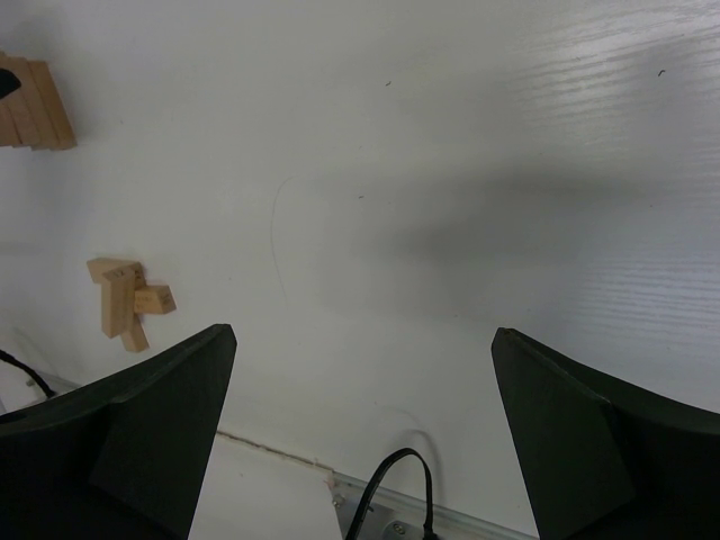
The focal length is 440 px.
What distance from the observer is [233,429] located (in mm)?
447

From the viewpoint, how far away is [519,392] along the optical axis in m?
0.12

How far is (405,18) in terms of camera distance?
221 millimetres

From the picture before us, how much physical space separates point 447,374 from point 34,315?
2.055ft

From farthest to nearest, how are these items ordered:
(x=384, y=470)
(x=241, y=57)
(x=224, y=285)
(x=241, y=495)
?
1. (x=241, y=495)
2. (x=224, y=285)
3. (x=384, y=470)
4. (x=241, y=57)

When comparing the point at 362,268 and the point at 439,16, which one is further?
the point at 362,268

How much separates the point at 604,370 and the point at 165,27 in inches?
13.95

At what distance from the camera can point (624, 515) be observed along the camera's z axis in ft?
0.24

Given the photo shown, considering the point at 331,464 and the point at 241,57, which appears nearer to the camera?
the point at 241,57

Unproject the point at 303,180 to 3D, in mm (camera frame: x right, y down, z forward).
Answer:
(-43, -62, 290)

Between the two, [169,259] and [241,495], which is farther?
[241,495]

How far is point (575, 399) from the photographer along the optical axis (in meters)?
0.09

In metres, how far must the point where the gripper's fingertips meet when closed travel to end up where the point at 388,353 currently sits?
0.16

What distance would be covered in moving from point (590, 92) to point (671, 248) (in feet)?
0.26

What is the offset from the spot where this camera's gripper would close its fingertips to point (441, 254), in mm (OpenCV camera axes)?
(45, -34, 109)

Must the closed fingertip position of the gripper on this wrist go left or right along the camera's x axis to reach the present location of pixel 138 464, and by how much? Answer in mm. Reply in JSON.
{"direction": "left", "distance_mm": 44}

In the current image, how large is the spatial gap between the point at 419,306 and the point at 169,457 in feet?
0.64

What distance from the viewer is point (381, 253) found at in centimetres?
27.9

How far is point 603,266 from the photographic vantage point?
21.4cm

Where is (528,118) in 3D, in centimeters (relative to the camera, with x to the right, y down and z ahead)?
(7.6, -7.4, 20.9)

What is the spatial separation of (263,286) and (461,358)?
0.535 feet

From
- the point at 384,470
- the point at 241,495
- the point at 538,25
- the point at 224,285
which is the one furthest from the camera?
the point at 241,495

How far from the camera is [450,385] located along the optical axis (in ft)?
0.94

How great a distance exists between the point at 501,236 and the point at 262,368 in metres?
0.24

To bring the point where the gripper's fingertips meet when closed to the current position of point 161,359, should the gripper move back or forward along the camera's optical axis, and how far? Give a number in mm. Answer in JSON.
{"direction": "back", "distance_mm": 38}

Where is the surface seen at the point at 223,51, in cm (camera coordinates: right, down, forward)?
(-9.5, -14.6, 28.6)

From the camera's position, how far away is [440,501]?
33.0 centimetres
